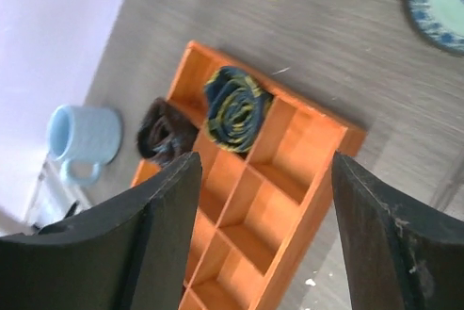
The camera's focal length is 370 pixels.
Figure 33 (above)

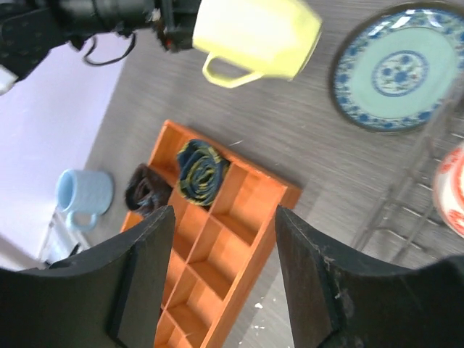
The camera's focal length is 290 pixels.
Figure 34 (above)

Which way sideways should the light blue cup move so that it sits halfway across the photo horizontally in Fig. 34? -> right
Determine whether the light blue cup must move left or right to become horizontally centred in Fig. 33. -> right
